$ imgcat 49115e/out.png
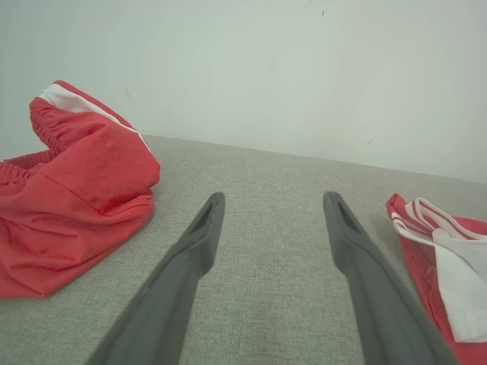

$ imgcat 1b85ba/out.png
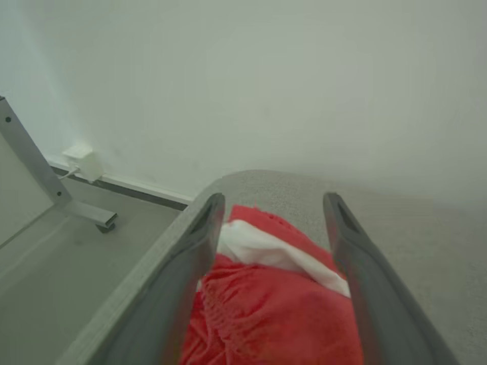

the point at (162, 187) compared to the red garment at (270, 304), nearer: the red garment at (270, 304)
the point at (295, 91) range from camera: 39.7 cm
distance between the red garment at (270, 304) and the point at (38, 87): 81.3 cm
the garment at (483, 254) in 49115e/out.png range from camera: 16.7 cm
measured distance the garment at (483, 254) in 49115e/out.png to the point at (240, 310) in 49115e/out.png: 19.9 cm
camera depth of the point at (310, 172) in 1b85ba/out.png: 46.8 cm
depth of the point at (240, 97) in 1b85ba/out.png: 44.3 cm
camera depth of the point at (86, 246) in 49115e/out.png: 19.8 cm
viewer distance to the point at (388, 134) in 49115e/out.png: 56.1 cm
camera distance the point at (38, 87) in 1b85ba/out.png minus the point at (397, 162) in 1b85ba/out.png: 26.6 cm
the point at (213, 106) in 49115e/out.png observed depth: 58.0 cm
